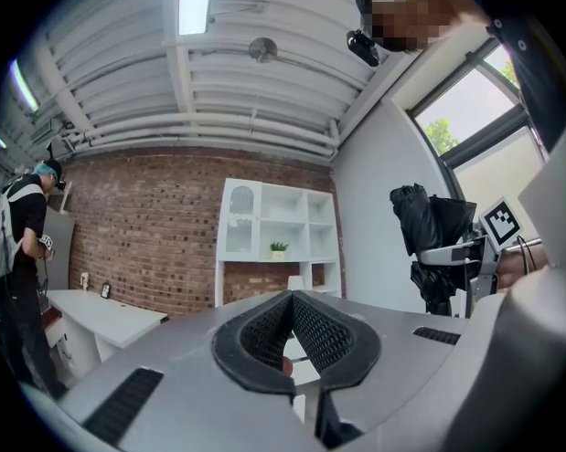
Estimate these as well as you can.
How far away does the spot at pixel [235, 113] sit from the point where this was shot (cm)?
131 cm
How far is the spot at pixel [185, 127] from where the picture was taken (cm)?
108 cm
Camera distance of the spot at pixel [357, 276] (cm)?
129 cm
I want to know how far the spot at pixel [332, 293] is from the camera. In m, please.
1.16 m
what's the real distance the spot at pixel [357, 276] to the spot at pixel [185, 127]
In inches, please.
94 in
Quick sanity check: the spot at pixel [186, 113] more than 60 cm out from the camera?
Yes
